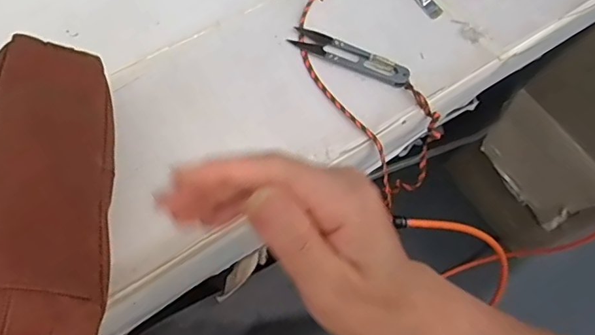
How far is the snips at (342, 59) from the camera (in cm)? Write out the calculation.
Opposite edges: (290, 39), (408, 85)
Real size ≈ 10.5 cm
Apparent size = √((408 - 290)² + (85 - 39)²) = 127 px
Focal length ≈ 520 px
Distance = focal length × real size / apparent size = 520 × 10.5 / 127 = 43.0 cm
